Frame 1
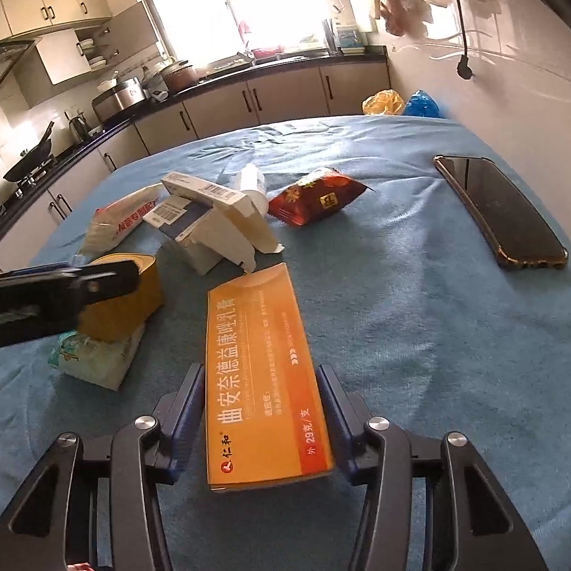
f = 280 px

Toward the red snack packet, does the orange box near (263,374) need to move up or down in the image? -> Up.
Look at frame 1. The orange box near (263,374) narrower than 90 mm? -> Yes.
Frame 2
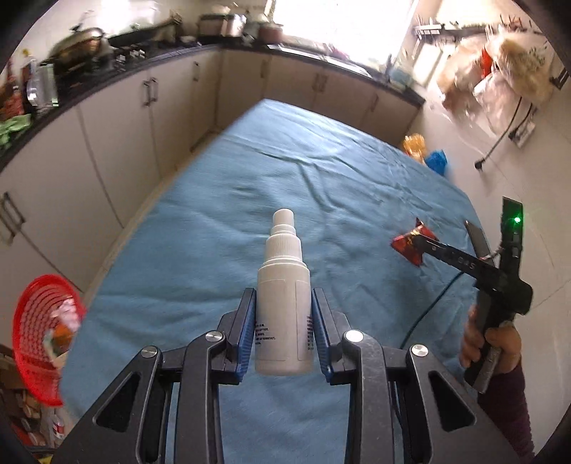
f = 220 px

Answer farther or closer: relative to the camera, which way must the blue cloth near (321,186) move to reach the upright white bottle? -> Closer.
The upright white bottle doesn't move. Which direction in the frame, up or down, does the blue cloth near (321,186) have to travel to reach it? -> Down.
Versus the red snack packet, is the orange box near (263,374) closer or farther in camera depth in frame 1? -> Closer.
